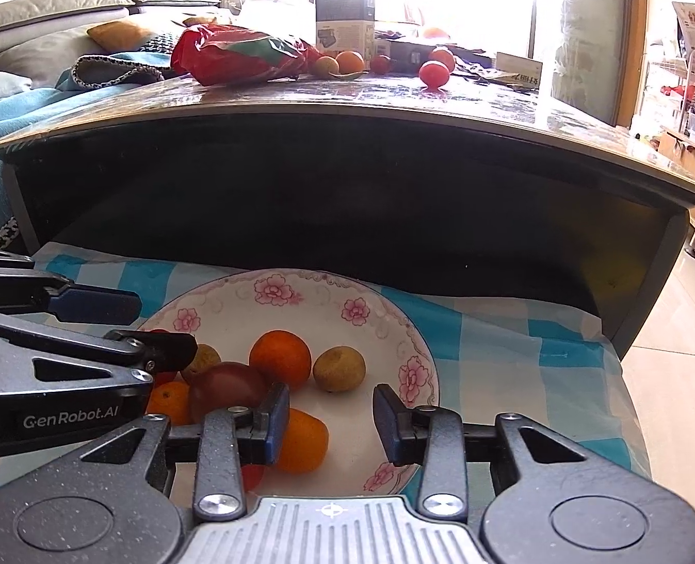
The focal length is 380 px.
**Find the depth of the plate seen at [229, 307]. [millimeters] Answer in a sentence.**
The plate seen at [229, 307] sits about 240 millimetres away.

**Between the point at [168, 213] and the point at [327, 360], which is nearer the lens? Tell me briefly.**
The point at [327, 360], I think.

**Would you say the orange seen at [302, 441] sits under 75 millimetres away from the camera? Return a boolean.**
False

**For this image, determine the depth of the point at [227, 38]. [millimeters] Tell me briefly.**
Estimated at 268 millimetres.

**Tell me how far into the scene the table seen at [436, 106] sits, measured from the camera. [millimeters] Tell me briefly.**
204 millimetres or so.

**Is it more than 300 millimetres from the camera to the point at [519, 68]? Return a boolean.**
True

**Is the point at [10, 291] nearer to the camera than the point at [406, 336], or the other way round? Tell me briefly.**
the point at [10, 291]

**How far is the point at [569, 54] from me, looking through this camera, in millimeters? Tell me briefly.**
Around 1823 millimetres.

